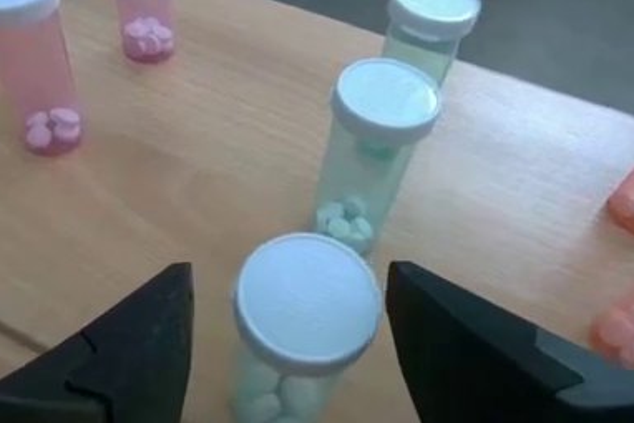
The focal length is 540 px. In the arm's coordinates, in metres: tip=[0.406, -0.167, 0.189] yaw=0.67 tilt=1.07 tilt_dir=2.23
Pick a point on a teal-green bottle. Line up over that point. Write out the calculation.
Teal-green bottle: pixel (301, 327)
Spot straight below the gripper: (300, 282)
Offset right in the picture ≈ -0.002 m
Offset up in the picture ≈ -0.017 m
Picture right, in the arm's axes = (cos(yaw), sin(yaw)) = (cos(0.67), sin(0.67)) = (0.784, 0.621)
Picture up, in the arm's axes = (-sin(yaw), cos(yaw)) = (-0.621, 0.784)
Move = offset right × picture right + offset up × picture up = -0.002 × (0.784, 0.621) + (-0.017) × (-0.621, 0.784) = (0.009, -0.015) m
Target = tip + move = (0.406, -0.167) + (0.009, -0.015) = (0.415, -0.182) m
Length of the move = √(0.009² + (-0.015)²) = 0.017 m
Lined up before the move (within 0.02 m)? 0.017 < 0.02, so yes
